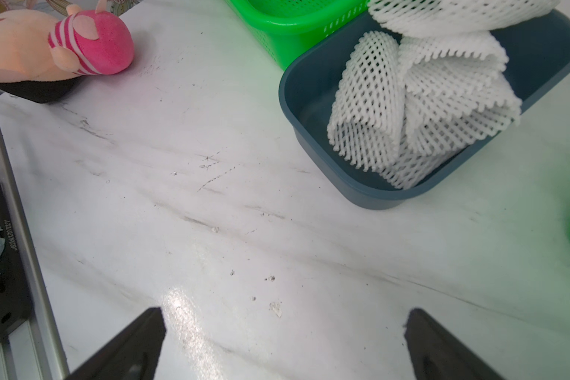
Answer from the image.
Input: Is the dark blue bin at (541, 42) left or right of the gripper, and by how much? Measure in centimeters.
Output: 23.5 centimeters to the right
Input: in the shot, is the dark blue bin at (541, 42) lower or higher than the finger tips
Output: Higher
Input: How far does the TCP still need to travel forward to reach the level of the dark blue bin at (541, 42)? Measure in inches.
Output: About 7.9 inches
